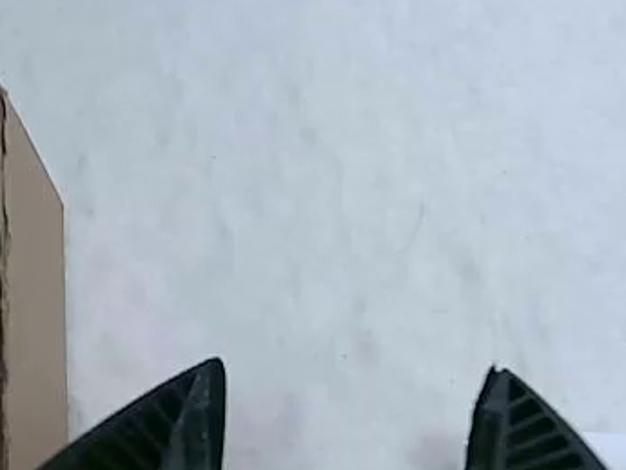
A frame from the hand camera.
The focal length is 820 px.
the point at (430, 236) vs the point at (35, 296) closest = The point at (35, 296).
the point at (429, 31) minus the point at (610, 360) depth = 6.2 cm.
the point at (554, 418) camera distance = 12.3 cm.
the point at (429, 31) ↔ the point at (554, 418) distance = 16.9 cm.
the point at (28, 403) distance to camera = 16.3 cm.
estimated depth of the point at (249, 75) = 25.8 cm.
